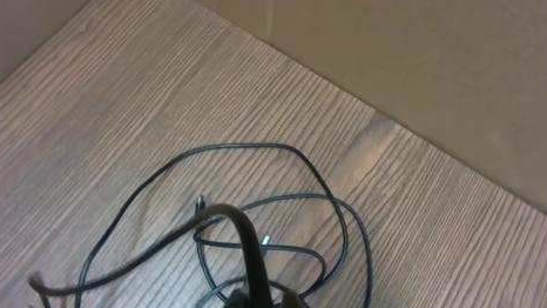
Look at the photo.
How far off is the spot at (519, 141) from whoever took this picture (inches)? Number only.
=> 14.3
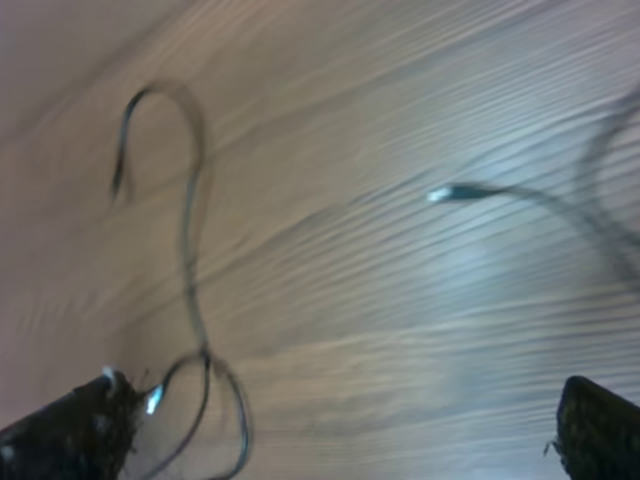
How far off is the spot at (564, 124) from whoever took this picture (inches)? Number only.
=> 11.8
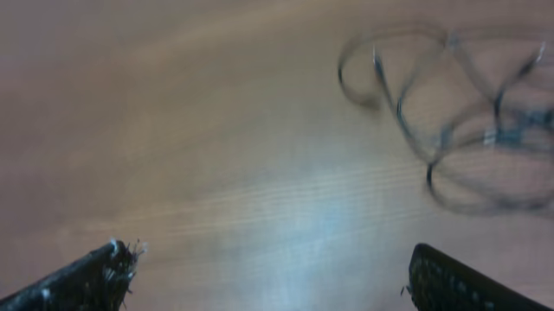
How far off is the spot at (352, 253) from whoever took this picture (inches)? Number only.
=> 13.8
